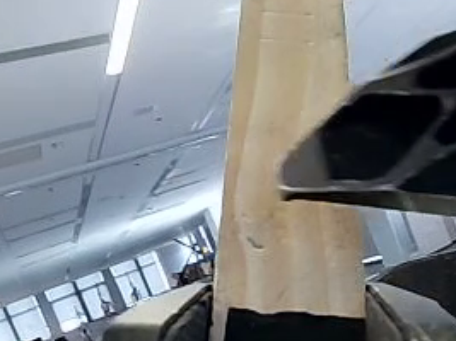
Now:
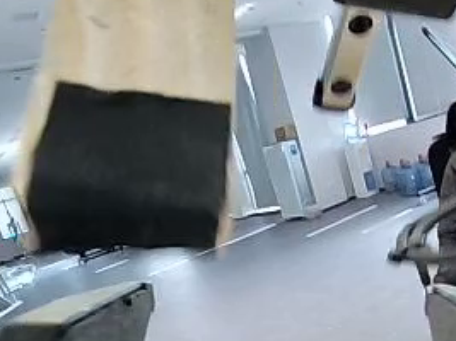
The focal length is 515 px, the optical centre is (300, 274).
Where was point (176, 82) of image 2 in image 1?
moved
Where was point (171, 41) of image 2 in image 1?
moved
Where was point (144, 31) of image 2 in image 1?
moved
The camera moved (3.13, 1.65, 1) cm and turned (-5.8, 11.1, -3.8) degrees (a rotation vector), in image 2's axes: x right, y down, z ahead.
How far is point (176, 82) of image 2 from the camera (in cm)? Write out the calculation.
In image 1: it moved, so can't triangulate
Depth ≈ 10.6 cm
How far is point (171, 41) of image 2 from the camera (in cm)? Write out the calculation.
In image 1: it moved, so can't triangulate
Depth ≈ 10.7 cm
